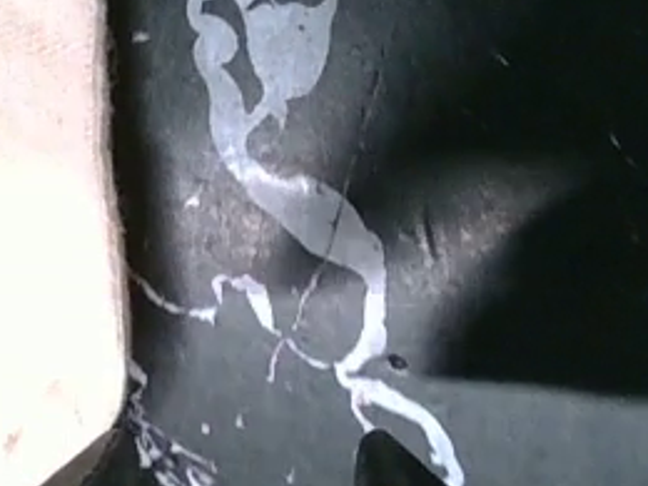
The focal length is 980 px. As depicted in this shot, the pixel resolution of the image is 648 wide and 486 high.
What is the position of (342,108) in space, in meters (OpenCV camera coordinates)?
(0.002, -0.019, 0.141)

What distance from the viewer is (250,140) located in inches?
5.87

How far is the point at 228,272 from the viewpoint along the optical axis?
16.3cm

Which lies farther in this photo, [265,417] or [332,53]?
[265,417]

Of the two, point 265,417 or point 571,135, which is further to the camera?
point 265,417

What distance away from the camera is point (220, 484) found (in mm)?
189

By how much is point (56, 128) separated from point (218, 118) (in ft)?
0.085

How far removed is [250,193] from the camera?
15.4 centimetres

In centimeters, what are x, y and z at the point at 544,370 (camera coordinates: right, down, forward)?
(3.3, 1.9, 15.0)

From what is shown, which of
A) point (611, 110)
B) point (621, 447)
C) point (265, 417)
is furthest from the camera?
point (265, 417)

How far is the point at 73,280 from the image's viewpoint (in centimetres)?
16.8

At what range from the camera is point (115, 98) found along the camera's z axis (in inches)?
6.07

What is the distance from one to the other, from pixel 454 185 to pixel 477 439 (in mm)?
46

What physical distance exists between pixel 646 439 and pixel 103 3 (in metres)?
0.104

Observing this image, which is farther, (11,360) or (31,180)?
(11,360)

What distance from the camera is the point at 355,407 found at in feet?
0.548

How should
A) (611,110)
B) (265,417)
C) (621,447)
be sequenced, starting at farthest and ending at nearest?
1. (265,417)
2. (621,447)
3. (611,110)

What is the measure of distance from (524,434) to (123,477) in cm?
6.7

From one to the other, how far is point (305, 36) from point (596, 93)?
40mm

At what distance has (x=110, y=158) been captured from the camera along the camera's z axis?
16.0cm

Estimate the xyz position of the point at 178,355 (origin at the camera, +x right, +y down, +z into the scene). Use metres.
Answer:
(-0.027, 0.020, 0.176)

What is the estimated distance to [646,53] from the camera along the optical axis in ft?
0.405
